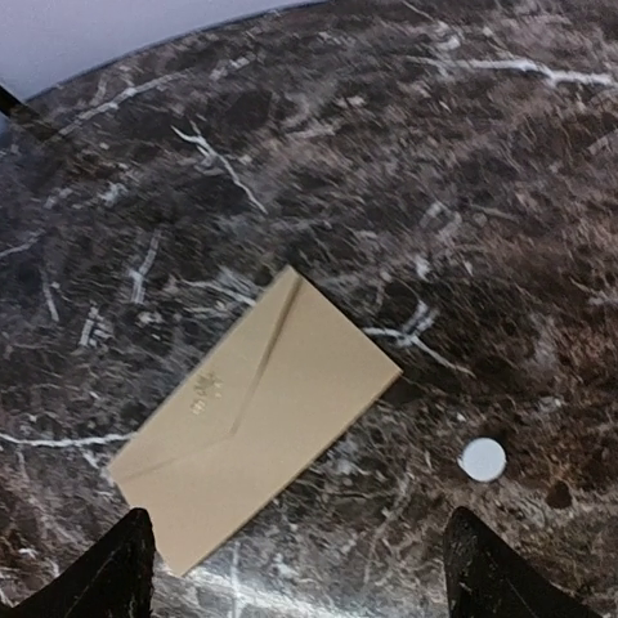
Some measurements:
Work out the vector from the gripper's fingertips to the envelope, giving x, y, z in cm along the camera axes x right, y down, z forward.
(-0.3, -0.7, 21.4)

